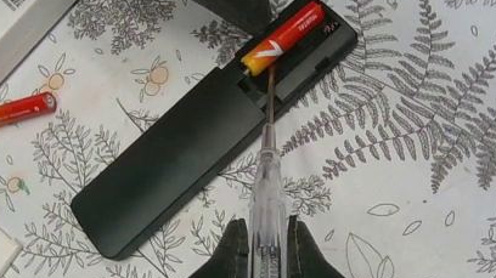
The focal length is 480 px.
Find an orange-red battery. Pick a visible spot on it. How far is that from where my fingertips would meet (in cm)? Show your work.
Where the fingertips would meet: pixel (271, 233), depth ≈ 14.9 cm
Orange-red battery: pixel (306, 20), depth ≈ 21.4 cm
Ahead = object depth - fingertip depth = 21.4 - 14.9 = 6.5 cm
Right of the fingertips ≈ 1.5 cm
Down from the fingertips ≈ -8.7 cm
Total distance = sqrt(ahead^2 + right^2 + down^2) = sqrt(6.5^2 + 1.5^2 + (-8.7)^2) = 11.0 cm
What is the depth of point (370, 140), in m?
0.21
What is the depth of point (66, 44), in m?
0.26
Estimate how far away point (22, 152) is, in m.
0.25
